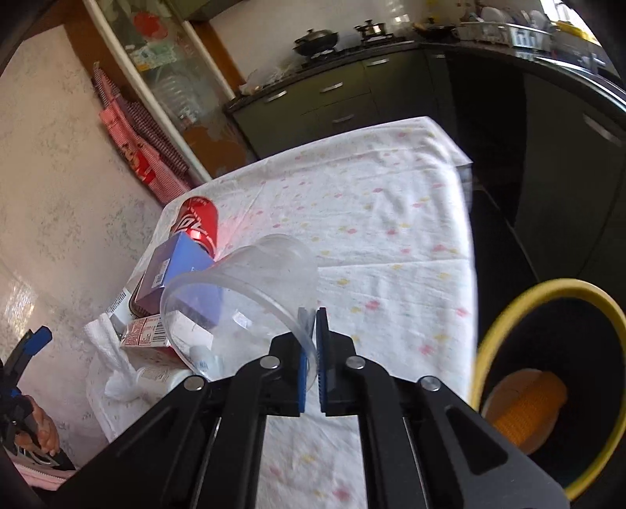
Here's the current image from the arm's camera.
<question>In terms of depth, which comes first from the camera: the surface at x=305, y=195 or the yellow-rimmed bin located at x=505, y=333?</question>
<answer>The yellow-rimmed bin located at x=505, y=333.</answer>
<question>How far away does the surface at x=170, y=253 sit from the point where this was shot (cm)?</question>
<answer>About 21.1 cm.</answer>
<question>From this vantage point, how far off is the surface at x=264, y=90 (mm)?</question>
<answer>About 1213 mm.</answer>
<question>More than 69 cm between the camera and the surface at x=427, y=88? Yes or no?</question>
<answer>Yes.</answer>
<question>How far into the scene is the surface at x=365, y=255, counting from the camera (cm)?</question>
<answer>About 21.3 cm.</answer>
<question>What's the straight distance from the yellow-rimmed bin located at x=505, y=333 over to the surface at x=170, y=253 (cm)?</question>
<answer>About 32.7 cm.</answer>
